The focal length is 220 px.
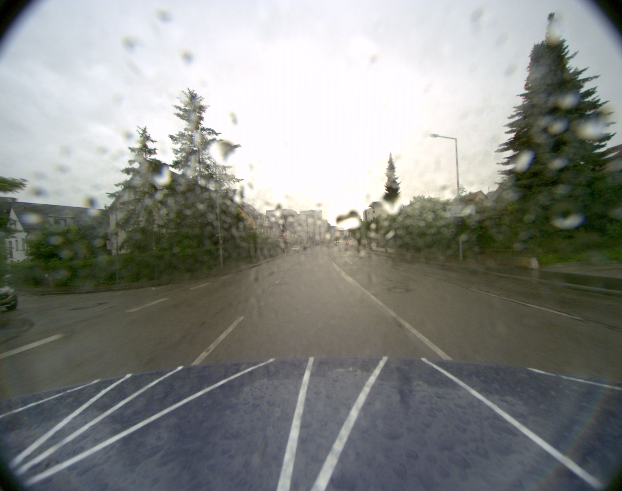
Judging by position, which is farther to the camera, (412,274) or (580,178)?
(580,178)

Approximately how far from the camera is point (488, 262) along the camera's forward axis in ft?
42.0

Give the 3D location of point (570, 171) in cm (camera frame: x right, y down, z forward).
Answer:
(1749, -516, 1477)

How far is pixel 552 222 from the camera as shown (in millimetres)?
15346

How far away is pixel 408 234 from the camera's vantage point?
77.8ft

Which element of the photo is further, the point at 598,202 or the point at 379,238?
the point at 379,238

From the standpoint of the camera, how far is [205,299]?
7.48 metres

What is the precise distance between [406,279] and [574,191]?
15.2 m

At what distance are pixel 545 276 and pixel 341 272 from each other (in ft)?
32.3

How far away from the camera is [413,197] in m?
56.4

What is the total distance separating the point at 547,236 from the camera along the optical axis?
50.6 feet

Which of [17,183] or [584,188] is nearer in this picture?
[17,183]

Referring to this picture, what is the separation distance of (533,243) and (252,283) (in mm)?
19565

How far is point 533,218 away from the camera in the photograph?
52.3ft

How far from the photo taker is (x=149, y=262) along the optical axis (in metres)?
13.6

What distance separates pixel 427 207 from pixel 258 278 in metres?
19.9

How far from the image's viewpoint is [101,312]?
6.86 meters

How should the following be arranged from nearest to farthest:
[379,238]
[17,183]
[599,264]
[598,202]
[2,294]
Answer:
[2,294] < [17,183] < [599,264] < [598,202] < [379,238]

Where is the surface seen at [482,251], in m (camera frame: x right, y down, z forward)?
(10.35, 0.22, 13.31)

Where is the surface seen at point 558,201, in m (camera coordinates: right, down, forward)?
(16.89, -3.17, 14.99)

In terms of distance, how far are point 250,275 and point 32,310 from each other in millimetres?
9431

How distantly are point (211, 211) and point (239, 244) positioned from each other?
4.60m

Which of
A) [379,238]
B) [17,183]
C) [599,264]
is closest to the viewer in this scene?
[17,183]
